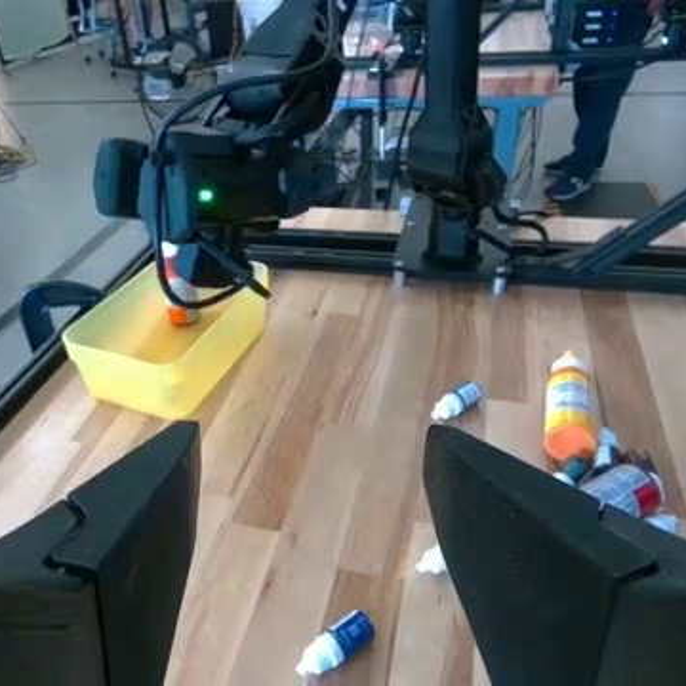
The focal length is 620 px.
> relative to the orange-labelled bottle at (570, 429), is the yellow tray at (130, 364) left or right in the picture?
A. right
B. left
B
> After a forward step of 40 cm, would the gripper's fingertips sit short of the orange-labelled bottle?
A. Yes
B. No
B
